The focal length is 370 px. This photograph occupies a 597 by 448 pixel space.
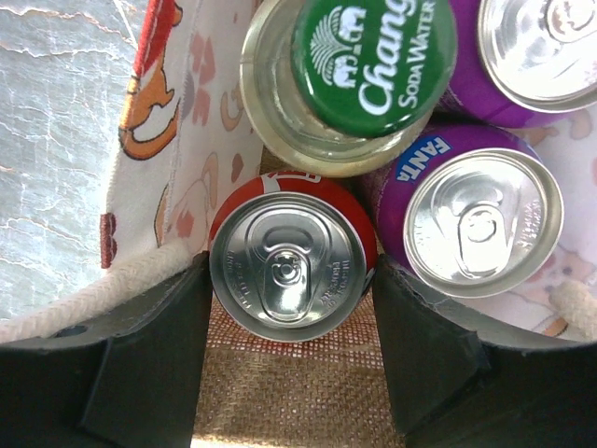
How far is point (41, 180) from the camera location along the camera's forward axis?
0.774 feet

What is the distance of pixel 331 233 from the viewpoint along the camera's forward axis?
0.404 ft

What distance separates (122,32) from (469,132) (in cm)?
19.6

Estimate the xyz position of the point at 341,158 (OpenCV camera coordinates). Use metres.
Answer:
(0.013, -0.020, 0.111)

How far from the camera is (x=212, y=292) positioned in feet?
0.452

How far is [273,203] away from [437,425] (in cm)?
7.8

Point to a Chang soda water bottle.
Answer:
[373, 56]

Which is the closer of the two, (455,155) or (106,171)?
(455,155)

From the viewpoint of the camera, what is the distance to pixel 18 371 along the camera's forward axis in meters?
0.045

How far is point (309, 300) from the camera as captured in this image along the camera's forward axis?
12.3 centimetres

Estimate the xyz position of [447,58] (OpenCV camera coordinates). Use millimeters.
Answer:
(34, -38, 82)

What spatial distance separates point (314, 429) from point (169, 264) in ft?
0.244

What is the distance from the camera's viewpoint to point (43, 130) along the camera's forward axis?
0.226 metres

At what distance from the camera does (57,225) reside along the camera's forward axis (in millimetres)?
246

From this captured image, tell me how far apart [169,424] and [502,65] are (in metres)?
0.137

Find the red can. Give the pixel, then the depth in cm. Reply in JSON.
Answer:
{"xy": [287, 266], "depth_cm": 12.3}

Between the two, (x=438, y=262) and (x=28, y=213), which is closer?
(x=438, y=262)

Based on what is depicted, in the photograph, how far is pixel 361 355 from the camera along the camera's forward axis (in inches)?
5.77

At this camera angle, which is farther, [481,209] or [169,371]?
[481,209]
